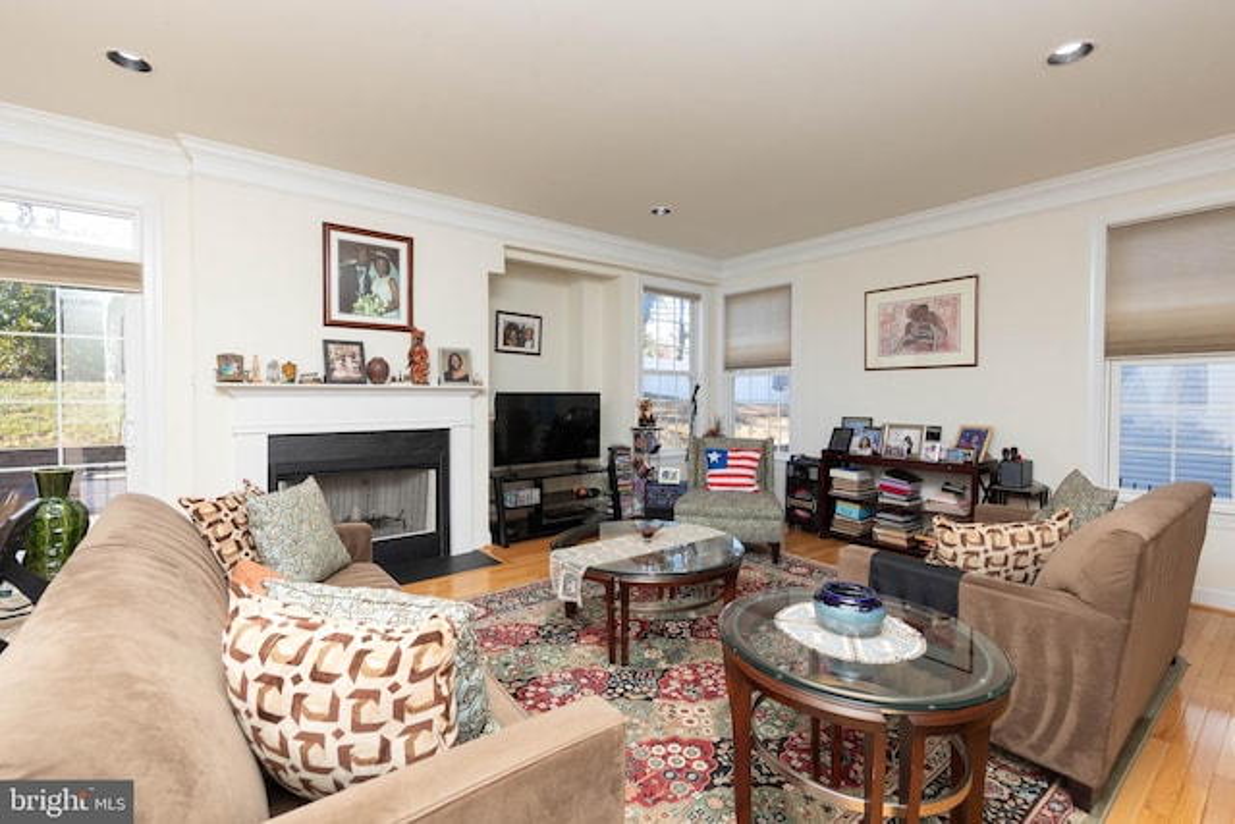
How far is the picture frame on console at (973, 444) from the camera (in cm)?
405.5
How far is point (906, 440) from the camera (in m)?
4.453
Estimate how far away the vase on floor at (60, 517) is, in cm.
187.7
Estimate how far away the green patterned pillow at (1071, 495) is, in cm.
231.6
